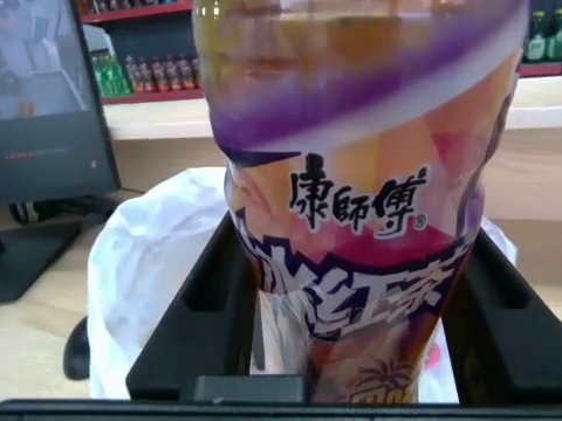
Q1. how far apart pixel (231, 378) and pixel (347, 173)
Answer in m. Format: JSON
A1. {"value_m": 0.039}

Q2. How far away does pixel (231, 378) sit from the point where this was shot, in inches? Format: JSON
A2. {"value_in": 2.6}

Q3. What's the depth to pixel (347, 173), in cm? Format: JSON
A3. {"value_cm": 6.3}

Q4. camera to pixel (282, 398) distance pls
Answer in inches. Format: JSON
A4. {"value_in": 2.4}

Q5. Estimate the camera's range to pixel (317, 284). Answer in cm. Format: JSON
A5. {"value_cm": 7.8}

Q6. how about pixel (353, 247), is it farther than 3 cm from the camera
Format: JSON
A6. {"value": true}

